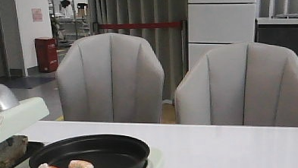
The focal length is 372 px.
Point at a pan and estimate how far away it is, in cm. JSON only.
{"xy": [92, 158], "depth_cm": 57.4}
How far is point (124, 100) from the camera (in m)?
1.81
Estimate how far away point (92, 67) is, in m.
1.76
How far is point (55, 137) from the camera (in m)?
0.85
